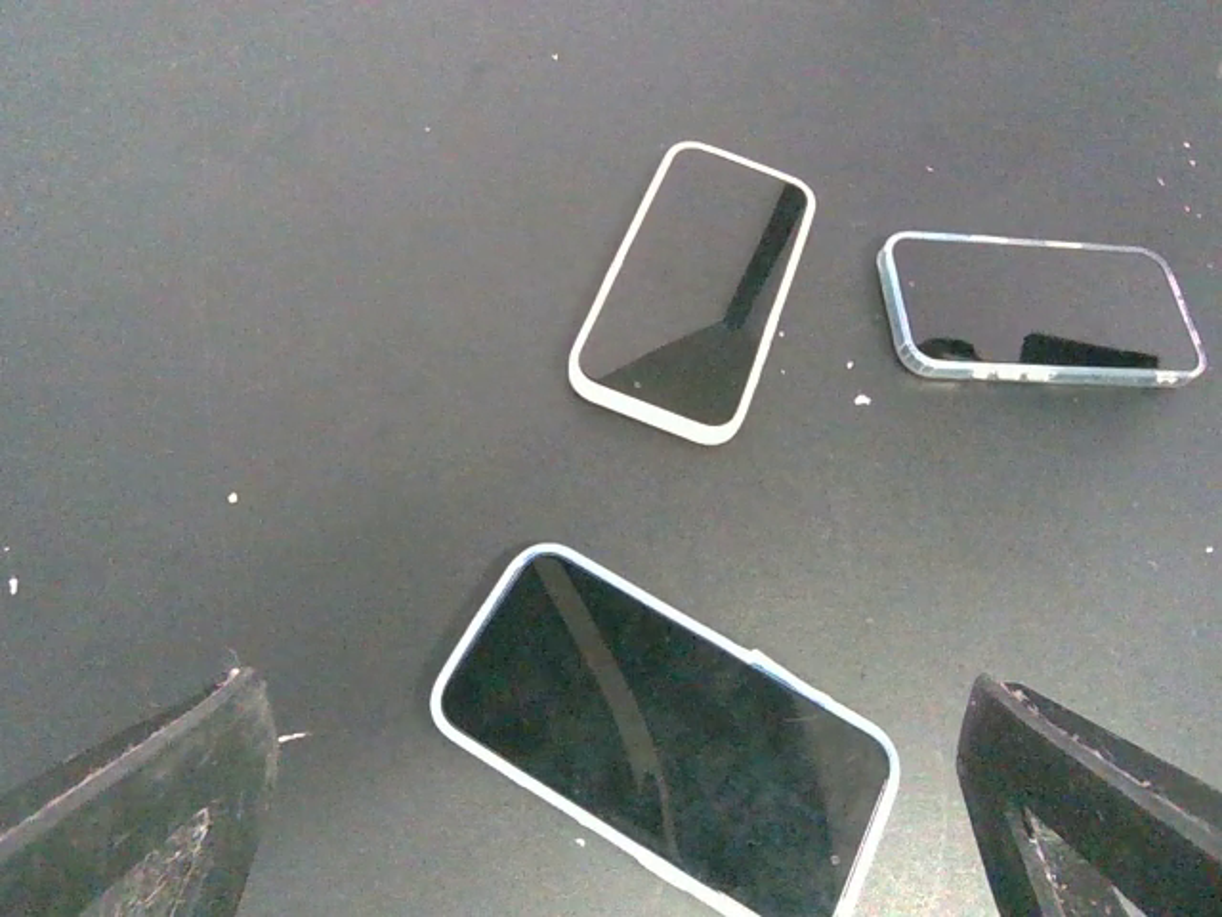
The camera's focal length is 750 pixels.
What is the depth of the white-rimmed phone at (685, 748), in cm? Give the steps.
Real span ≈ 15.2 cm
Endpoints: (476, 618), (868, 863)
Span in pixels = √((868 - 476)² + (863 - 618)²) = 462 px
Distance from the camera = focal length · real span / span in pixels = 750 · 15.2 / 462 = 24.7 cm
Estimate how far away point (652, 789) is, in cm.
24.5
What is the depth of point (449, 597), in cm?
27.2
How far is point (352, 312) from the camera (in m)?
0.315
